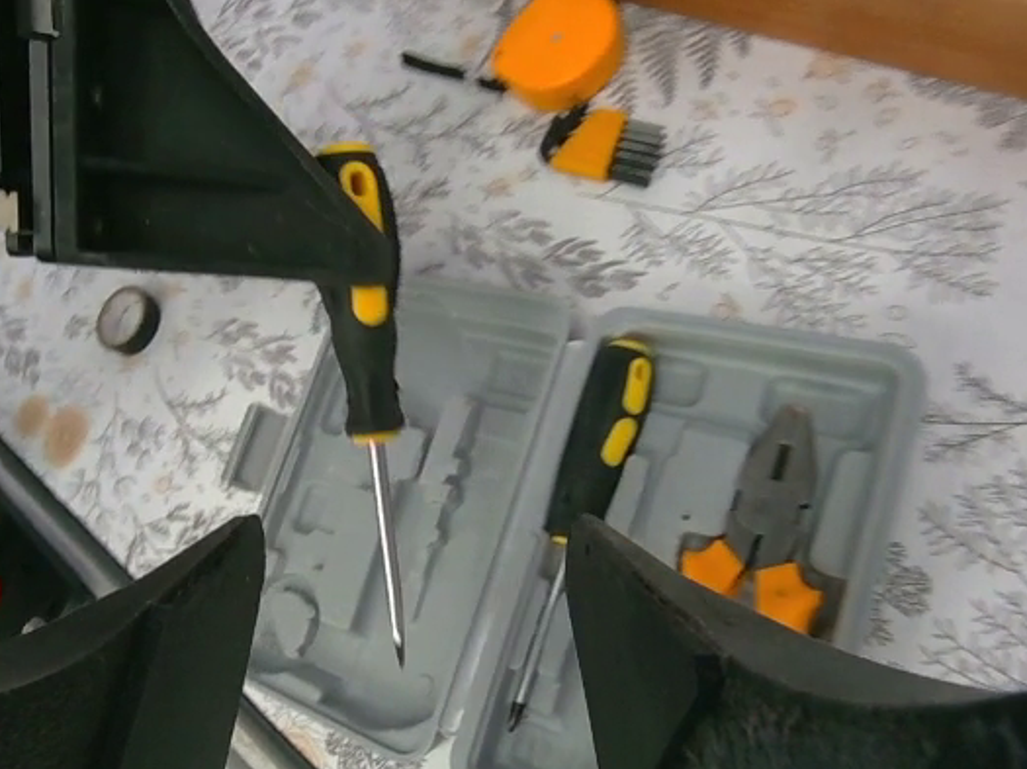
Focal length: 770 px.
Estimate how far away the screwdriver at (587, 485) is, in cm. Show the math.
Real span ≈ 15.8 cm
Opposite edges: (509, 730), (634, 339)
Span in pixels = sqrt((634 - 509)^2 + (730 - 339)^2) = 410 px
Depth = focal length * real span / span in pixels = 770 * 15.8 / 410 = 29.7 cm
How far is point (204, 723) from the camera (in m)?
0.111
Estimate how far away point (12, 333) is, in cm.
53.0
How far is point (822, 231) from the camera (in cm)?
30.4
